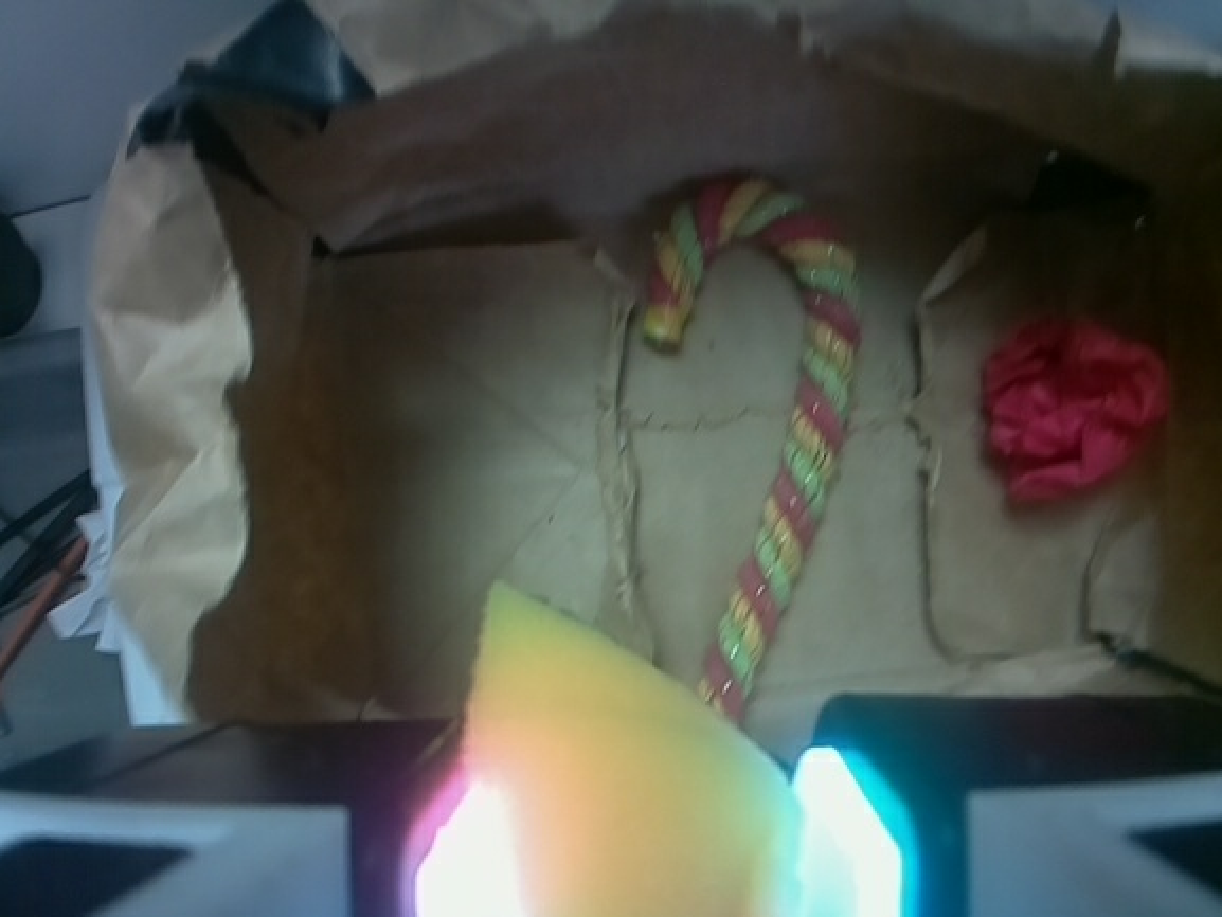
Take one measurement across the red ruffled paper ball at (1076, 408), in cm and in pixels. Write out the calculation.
Actual size ≈ 5.3 cm
Edges: (1070, 321), (1082, 494)
Size in the image = √((1082 − 1070)² + (494 − 321)²) = 173 px
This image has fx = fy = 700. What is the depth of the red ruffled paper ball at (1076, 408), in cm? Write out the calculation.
Depth = focal length × actual size / size in the image = 700 × 5.3 / 173 = 21.4 cm
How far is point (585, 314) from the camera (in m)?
0.242
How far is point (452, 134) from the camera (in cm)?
19.7
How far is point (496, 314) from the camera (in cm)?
24.1
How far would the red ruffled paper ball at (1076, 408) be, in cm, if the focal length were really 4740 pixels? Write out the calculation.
Depth = focal length × actual size / size in the image = 4740 × 5.3 / 173 = 145.2 cm
